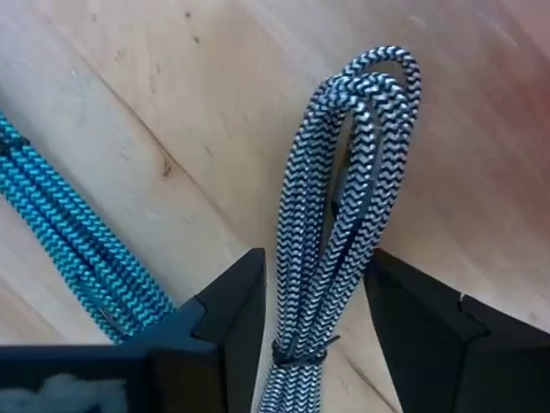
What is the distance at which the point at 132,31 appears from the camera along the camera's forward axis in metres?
0.103

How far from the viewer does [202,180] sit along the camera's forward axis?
0.114 meters

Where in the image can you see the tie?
(300, 351)

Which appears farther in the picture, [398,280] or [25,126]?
[25,126]

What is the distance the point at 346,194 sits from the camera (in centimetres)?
9.7

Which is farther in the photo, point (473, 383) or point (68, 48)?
point (68, 48)

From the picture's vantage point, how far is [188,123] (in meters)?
0.109

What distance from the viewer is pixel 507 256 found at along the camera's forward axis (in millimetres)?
105

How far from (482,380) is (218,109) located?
88mm

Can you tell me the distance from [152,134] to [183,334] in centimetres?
6.9

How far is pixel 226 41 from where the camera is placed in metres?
0.101

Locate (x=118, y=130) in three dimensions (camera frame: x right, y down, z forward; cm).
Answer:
(-4.7, -2.3, 11.3)

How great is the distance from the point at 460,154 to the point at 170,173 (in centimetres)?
8.4

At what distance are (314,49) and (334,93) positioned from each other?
1.6cm

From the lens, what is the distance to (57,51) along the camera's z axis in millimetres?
109

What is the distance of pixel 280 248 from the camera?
108mm

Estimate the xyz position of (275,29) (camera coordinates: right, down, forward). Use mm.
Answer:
(0, -46, 97)

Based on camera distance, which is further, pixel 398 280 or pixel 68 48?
pixel 68 48
